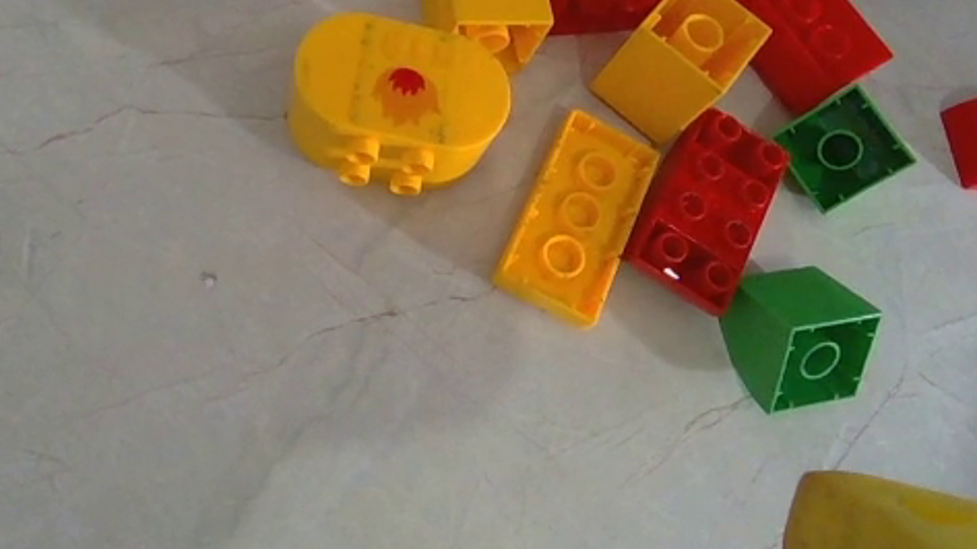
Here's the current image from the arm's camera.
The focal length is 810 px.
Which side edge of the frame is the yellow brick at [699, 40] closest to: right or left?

Right

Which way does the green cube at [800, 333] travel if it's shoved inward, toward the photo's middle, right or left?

Left

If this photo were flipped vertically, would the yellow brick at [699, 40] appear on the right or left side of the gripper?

Right

